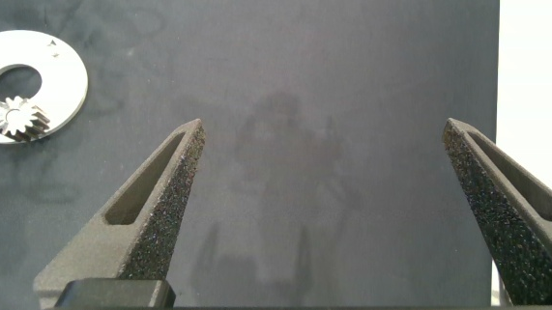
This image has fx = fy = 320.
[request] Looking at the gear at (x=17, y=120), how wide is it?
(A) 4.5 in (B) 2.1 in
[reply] B
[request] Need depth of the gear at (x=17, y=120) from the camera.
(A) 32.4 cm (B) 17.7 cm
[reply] A
